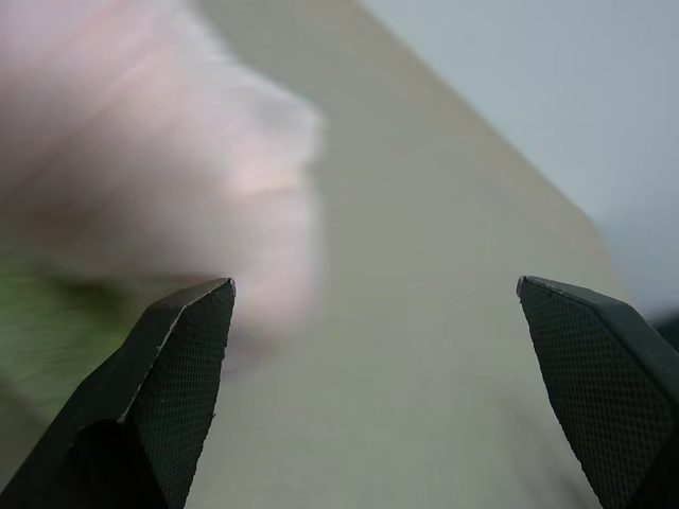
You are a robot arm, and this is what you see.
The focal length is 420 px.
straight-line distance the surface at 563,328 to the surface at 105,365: 83 mm
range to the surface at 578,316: 78 mm
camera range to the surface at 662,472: 60 mm
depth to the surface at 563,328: 83 mm
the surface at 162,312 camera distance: 72 mm
